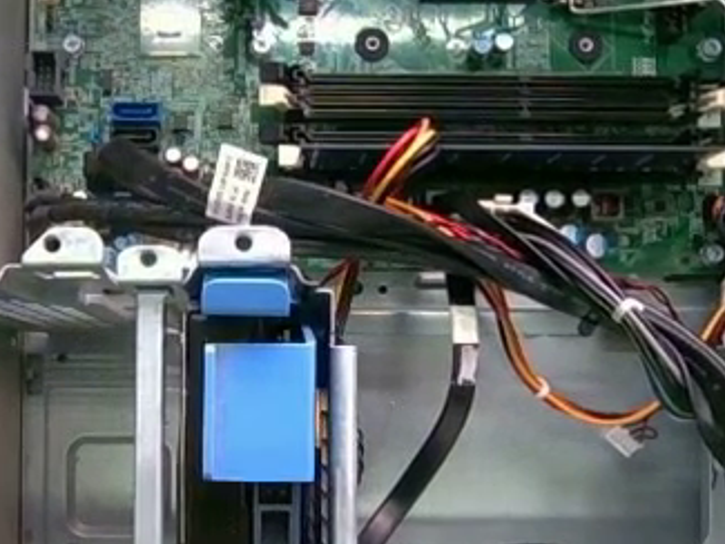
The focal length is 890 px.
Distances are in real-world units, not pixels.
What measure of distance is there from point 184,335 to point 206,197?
3.08 inches

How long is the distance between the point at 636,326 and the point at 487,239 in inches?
1.86

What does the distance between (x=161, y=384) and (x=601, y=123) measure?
0.699ft

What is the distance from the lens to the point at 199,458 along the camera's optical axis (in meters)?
0.165

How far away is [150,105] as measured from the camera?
30.3cm

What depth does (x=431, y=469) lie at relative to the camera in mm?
274

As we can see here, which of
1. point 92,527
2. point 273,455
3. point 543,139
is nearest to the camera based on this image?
point 273,455

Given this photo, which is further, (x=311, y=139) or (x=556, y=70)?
(x=556, y=70)

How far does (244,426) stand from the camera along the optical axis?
0.532 ft

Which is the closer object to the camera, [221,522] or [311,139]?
[221,522]

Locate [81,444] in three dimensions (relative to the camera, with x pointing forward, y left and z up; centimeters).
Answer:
(30.3, 10.0, -6.1)

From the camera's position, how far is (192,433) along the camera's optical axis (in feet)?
0.543

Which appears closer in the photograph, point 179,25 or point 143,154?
point 143,154

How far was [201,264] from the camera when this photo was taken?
16.5 centimetres

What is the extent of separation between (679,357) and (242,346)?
0.139 meters

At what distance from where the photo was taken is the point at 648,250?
1.073 ft

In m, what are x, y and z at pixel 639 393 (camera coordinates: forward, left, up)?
(0.331, -0.098, -0.044)

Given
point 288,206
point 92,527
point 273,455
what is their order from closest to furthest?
point 273,455 < point 288,206 < point 92,527

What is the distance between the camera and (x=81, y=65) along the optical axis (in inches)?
12.13

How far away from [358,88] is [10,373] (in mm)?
152

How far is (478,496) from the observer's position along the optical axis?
0.324m

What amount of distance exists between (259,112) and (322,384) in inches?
5.87

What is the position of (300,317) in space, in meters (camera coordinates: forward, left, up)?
(0.180, 0.013, -0.009)
